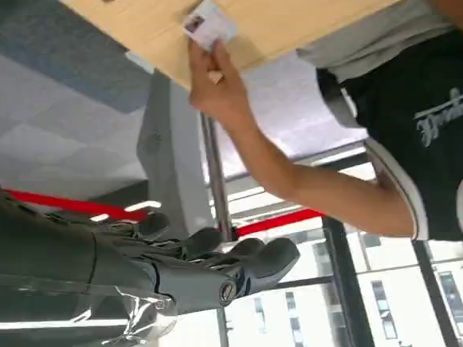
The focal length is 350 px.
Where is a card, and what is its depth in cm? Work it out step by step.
Pixel: (209, 27)
Opposite edges: (196, 40), (223, 13)
Span in pixels = √((223 − 196)² + (40 − 13)²) = 38 px
True span ≈ 5.3 cm
Depth = focal length × true span ÷ span in pixels = 350 × 5.3 ÷ 38 = 48.8 cm
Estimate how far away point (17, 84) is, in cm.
183.9
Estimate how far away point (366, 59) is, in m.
0.741
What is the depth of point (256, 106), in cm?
240.1
